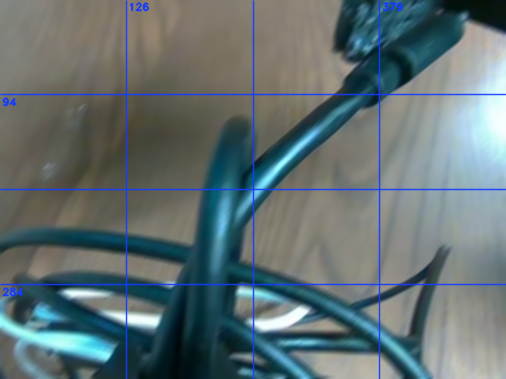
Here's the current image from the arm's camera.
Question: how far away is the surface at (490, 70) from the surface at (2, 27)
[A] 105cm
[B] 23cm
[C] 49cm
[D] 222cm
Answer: [C]

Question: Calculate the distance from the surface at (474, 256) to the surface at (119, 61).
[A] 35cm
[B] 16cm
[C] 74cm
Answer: [A]

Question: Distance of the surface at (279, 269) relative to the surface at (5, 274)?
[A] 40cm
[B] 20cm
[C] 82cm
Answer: [B]

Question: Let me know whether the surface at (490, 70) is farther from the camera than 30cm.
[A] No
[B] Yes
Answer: [B]

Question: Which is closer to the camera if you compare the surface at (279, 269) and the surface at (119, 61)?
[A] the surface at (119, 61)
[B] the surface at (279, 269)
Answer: [B]

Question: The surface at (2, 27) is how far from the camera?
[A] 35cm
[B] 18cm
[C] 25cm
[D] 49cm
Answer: [D]

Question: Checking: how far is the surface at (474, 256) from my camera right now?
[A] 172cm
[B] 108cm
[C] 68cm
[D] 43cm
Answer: [D]

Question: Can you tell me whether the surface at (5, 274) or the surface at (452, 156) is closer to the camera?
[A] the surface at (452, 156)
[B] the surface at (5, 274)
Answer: [B]

